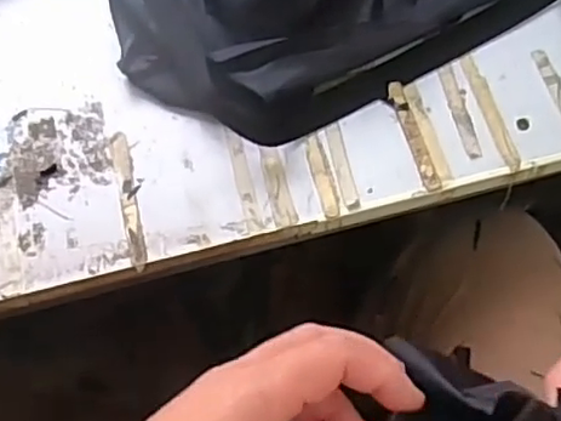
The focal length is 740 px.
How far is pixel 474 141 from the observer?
454 millimetres

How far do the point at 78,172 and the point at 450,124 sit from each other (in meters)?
0.231

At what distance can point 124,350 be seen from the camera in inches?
33.24

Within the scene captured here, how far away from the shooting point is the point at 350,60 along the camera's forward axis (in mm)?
458

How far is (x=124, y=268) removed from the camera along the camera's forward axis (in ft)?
1.417

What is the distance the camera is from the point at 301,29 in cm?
44.9

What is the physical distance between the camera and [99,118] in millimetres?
465

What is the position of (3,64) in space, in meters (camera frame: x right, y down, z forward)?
(-0.180, -0.095, 0.483)

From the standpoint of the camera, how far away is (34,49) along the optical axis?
48.6 centimetres

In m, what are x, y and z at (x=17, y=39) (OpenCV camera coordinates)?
(-0.173, -0.113, 0.489)

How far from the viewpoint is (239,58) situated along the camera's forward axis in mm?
444

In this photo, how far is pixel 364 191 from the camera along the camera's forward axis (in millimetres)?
444

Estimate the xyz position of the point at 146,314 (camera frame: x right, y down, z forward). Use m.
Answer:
(-0.154, 0.119, 0.858)
